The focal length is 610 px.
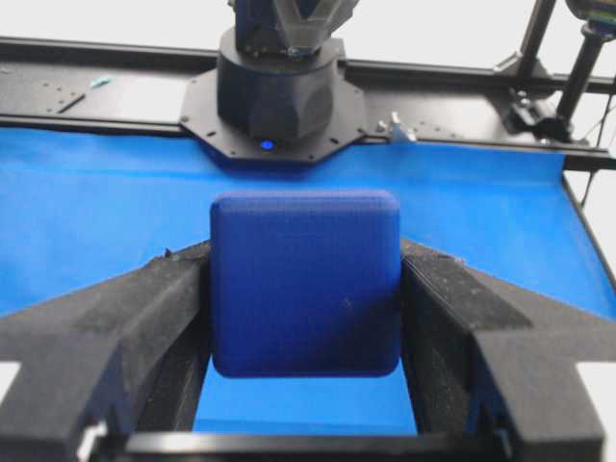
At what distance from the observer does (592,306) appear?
52.4 centimetres

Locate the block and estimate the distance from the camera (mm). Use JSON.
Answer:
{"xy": [305, 283], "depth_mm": 136}

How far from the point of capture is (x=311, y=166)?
619mm

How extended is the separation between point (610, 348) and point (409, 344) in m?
0.06

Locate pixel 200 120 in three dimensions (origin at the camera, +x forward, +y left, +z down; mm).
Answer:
(639, 100, -111)

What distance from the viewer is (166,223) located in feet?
1.83

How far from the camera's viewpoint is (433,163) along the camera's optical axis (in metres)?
0.64

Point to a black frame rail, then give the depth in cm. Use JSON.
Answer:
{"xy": [96, 92], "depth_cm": 71.4}

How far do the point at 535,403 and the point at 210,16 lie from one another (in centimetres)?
88.6

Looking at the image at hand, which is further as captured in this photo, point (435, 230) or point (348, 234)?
point (435, 230)

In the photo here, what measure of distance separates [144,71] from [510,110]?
454 mm

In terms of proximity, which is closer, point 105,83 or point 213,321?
point 213,321

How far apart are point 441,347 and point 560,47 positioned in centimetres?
82.5

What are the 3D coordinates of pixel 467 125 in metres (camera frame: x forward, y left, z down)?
(0.719, -0.200, -0.119)

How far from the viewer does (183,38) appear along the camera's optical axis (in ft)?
2.73

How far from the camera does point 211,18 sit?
882 mm

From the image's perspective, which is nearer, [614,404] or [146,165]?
[614,404]

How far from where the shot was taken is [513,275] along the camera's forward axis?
544mm

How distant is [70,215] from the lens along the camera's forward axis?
21.99 inches
